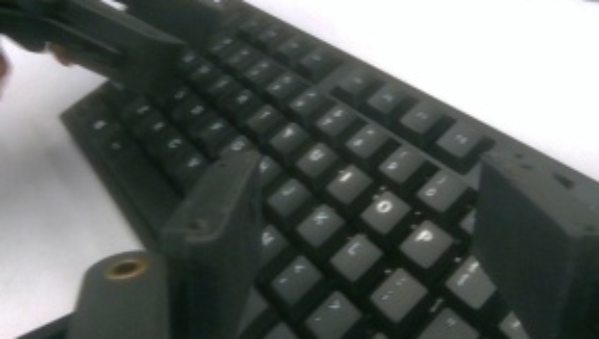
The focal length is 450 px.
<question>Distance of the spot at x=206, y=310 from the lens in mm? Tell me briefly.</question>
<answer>It's about 73 millimeters away.</answer>
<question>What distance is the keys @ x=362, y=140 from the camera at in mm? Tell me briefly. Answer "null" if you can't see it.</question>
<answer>It's roughly 180 millimeters from the lens.</answer>
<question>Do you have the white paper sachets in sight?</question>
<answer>No</answer>
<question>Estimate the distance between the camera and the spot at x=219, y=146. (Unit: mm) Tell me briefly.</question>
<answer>About 205 millimeters.</answer>
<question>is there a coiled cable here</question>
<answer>No</answer>
